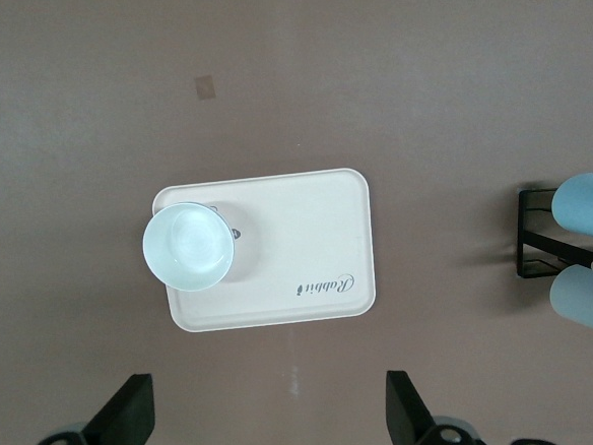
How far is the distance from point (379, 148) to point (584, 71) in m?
0.298

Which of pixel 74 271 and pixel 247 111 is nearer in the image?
pixel 247 111

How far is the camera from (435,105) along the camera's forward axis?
0.545 m

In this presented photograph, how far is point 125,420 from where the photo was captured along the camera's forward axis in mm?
124

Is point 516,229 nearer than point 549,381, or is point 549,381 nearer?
point 516,229

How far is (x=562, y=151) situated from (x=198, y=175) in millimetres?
519

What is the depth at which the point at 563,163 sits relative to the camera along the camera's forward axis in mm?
562

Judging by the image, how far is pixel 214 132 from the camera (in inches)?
21.55

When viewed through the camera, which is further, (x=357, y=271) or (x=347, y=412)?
(x=347, y=412)

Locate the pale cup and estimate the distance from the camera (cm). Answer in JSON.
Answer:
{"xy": [189, 247], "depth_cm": 55.4}

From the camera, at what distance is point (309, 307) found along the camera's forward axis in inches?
23.29

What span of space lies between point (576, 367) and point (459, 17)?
561mm

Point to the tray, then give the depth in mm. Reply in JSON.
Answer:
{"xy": [304, 247], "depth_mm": 576}

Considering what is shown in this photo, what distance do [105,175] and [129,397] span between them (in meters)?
0.495

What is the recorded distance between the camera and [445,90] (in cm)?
54.2

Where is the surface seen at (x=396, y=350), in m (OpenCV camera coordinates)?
(0.156, 0.199, 0.608)

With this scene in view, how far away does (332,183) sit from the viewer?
56.0 cm

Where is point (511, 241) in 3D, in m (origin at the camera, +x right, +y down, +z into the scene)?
(0.319, 0.028, 0.581)

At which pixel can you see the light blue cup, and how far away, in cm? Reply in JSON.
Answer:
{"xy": [588, 202], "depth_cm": 43.4}

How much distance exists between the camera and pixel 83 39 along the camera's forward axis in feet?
1.721
